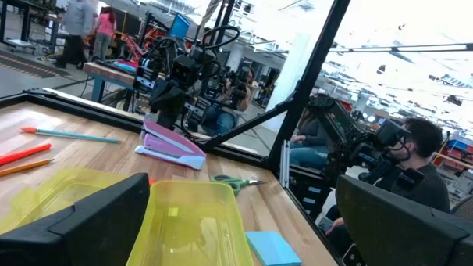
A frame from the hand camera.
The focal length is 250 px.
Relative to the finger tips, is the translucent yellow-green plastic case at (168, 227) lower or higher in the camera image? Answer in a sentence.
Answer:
The translucent yellow-green plastic case at (168, 227) is lower in the camera image.
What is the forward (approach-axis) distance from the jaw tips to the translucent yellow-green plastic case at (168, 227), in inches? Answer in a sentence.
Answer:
Only counting the approach direction, the translucent yellow-green plastic case at (168, 227) is forward of the fingertip plane by 9in.
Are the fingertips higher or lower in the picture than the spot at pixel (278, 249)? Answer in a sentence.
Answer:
The fingertips are higher in the picture.
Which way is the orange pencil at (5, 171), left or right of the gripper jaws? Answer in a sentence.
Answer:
The orange pencil at (5, 171) is positioned to the gripper's left.
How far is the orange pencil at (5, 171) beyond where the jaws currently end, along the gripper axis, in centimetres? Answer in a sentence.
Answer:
The along-axis distance from the fingertips to the orange pencil at (5, 171) works out to 24cm.
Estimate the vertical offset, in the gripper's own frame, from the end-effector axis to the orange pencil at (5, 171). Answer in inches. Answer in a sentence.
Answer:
The up/down offset of the orange pencil at (5, 171) from the tool axis, in the tool frame, is 4in down.
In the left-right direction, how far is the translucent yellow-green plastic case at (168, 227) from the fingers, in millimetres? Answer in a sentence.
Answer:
The lateral shift required before the jaws line up with the translucent yellow-green plastic case at (168, 227) is 98mm to the left.
